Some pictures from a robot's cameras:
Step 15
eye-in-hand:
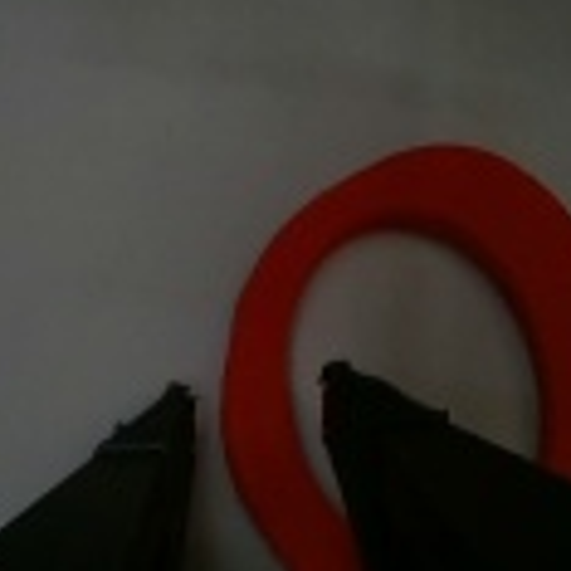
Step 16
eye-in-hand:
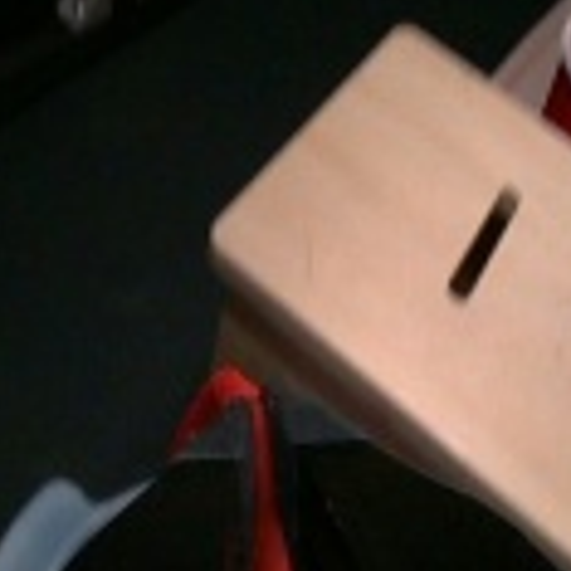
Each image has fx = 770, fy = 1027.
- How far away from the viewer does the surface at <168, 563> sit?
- 9 centimeters
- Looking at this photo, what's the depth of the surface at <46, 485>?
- 34 centimeters
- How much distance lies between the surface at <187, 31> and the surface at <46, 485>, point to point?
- 28 centimeters
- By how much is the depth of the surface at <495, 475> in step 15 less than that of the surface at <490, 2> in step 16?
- 53 centimeters
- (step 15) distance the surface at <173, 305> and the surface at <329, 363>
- 3 centimeters
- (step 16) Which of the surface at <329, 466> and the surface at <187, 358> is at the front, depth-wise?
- the surface at <329, 466>
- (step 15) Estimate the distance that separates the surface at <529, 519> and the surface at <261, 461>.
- 6 centimeters
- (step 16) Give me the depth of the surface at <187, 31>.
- 53 centimeters
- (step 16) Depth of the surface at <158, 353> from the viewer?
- 39 centimeters
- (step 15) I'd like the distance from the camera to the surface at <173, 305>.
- 15 centimeters
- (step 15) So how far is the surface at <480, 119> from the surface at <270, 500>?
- 8 centimeters
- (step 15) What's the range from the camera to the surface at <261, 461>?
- 13 centimeters
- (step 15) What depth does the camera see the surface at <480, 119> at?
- 17 centimeters
